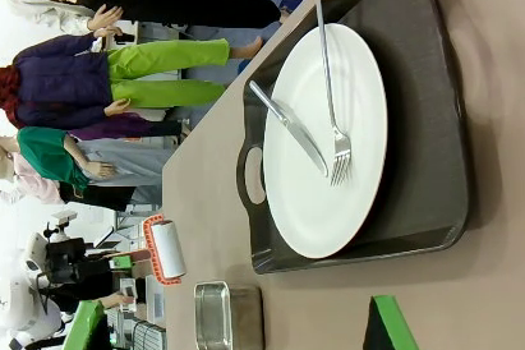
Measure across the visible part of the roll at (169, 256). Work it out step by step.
True size ≈ 10.4 cm
Endpoints: (161, 221), (175, 277)
Size in pixels = √((175 - 161)² + (277 - 221)²) = 58 px
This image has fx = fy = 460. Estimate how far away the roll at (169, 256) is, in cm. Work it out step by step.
Depth = focal length × true size / size in pixels = 460 × 10.4 / 58 = 82.5 cm
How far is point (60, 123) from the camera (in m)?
2.397
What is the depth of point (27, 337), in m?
0.869
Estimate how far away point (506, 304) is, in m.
0.293
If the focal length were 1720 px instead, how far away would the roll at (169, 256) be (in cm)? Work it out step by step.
Depth = focal length × true size / size in pixels = 1720 × 10.4 / 58 = 308.4 cm
